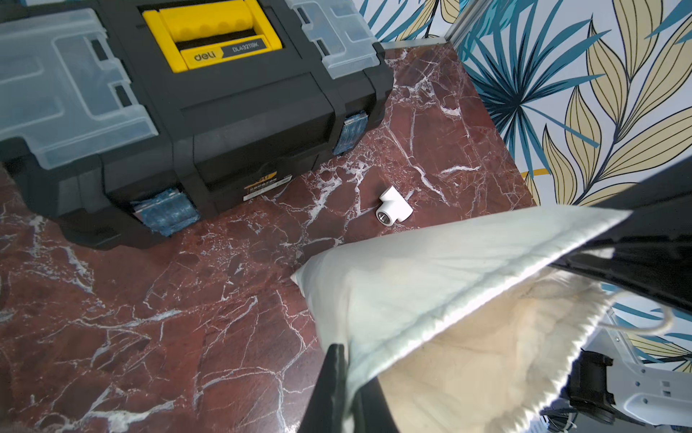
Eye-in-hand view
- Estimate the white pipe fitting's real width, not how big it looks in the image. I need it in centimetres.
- 6.2 centimeters
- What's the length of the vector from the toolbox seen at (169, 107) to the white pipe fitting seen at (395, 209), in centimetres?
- 35.2 centimeters
